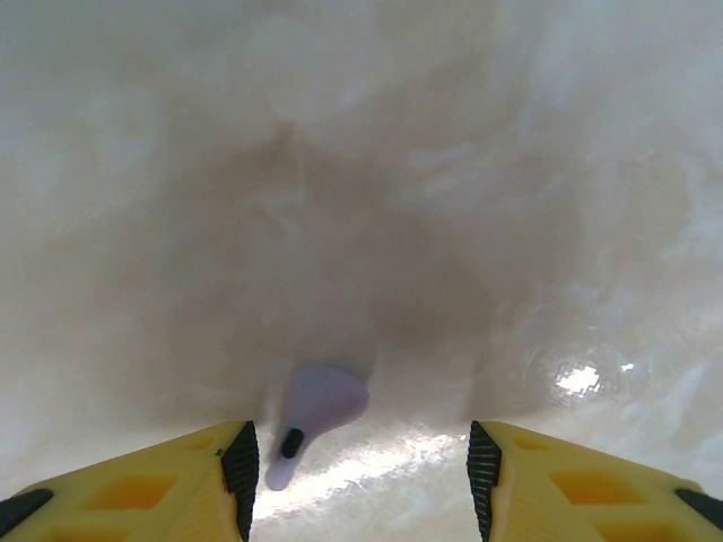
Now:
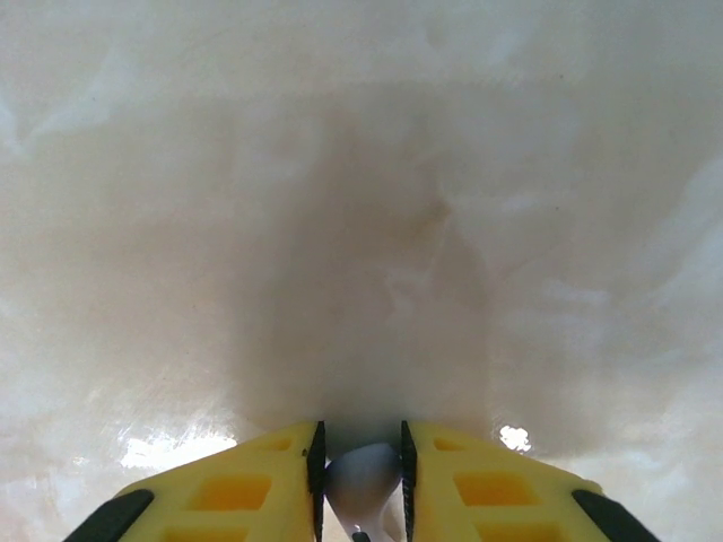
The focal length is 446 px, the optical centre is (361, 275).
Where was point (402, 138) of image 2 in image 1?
[226, 76]
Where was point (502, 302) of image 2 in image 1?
[378, 189]
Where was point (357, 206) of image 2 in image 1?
[214, 151]
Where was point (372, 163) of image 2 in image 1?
[210, 109]
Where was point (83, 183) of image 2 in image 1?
out of view
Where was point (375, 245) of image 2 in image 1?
[244, 180]
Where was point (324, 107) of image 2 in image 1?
[150, 77]
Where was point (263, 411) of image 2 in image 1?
[213, 370]
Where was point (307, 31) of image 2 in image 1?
[108, 16]
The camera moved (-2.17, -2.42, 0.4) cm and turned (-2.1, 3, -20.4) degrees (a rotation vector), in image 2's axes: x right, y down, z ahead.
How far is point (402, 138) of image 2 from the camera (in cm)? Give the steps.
Match in image 1: (226, 76)
Lens distortion: small
Without the rotation = (226, 76) rotated by (2.1, -3, 20.4) degrees = (282, 13)
Disparity in y = 13 − 138 = -125 px
Pixels from centre = 13 − 275 = -262 px
Depth = (focal length × move down − pixels from centre × move ahead) / disparity = (446 × (-2.42) − (-262) × 0.4) / (-125) = (-1079.32 − (-104.8)) / (-125) = -974.52 / (-125) = 7.8 cm
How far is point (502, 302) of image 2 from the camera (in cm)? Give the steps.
Match in image 1: (378, 189)
Lens distortion: small
Without the rotation = (378, 189) rotated by (2.1, -3, 20.4) degrees = (387, 180)
Disparity in y = 180 − 302 = -122 px
Pixels from centre = 180 − 275 = -95 px
Depth = (focal length × move down − pixels from centre × move ahead) / disparity = (446 × (-2.42) − (-95) × 0.4) / (-122) = (-1079.32 − (-38)) / (-122) = -1041.32 / (-122) = 8.5 cm
